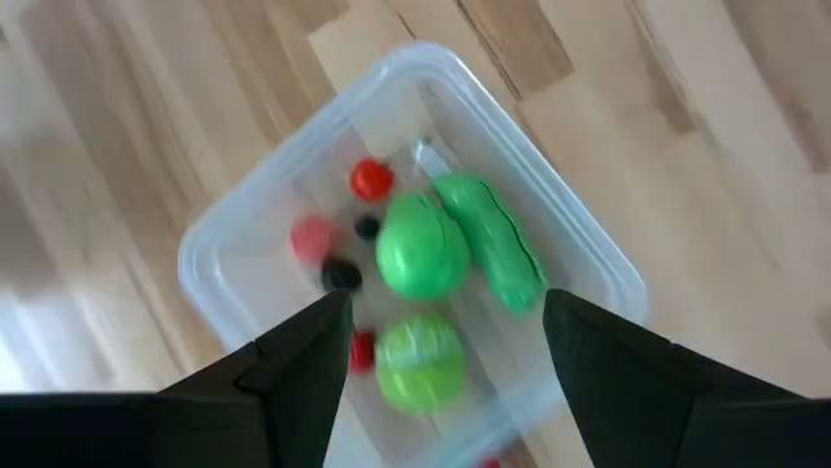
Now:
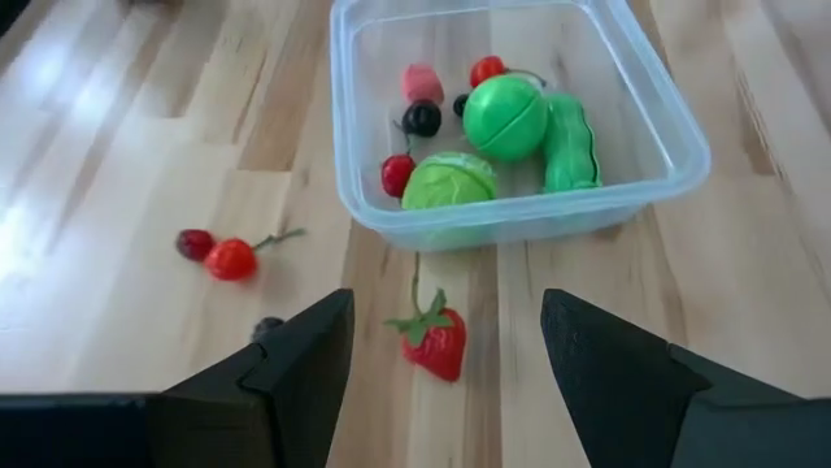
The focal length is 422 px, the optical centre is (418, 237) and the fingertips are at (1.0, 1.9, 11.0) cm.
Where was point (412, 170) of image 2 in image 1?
[373, 345]
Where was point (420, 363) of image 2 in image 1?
out of view
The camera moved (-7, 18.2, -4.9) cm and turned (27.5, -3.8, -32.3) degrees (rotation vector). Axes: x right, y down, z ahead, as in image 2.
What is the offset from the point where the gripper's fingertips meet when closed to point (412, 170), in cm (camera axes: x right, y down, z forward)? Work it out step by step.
Match in image 1: (373, 345)
Lens distortion: small
Without the rotation = (373, 345) rotated by (-27.5, 3.8, 32.3) degrees = (263, 548)
Shift in y = 548 - 170 = 378 px
Pixels from centre = 548 - 237 = 311 px
Depth = (focal length × move down - pixels from centre × move ahead) / shift = (422 × 18.2 - 311 × (-4.9)) / 378 = (7680.4 - (-1523.9)) / 378 = 9204.3 / 378 = 24.3 cm
Right of the camera = (x - centre x) × depth / focal length = (412 - 418) × 24.3 / 422 = -0.3 cm
Down from the camera = (y - centre y) × depth / focal length = (170 - 237) × 24.3 / 422 = -3.9 cm
From the fingertips = (right, down, depth) - fingertips = (-0.3, -3.9, 24.3) - (1.0, 1.9, 11.0) = (-1.3, -5.8, 13.3) cm
Would closing now pinch that exact spot? no
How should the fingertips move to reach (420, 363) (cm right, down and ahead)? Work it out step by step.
Match in image 1: out of view, so can't triangulate
Estimated depth ≈ 20.3 cm
Right of the camera = (x - centre x) × depth / focal length = (420 - 418) × 20.3 / 422 = 0.1 cm
Down from the camera = (y - centre y) × depth / focal length = (363 - 237) × 20.3 / 422 = 6.1 cm
From the fingertips = (right, down, depth) - fingertips = (0.1, 6.1, 20.3) - (1.0, 1.9, 11.0) = (-0.9, 4.2, 9.3) cm
Would closing now pinch that exact spot? no
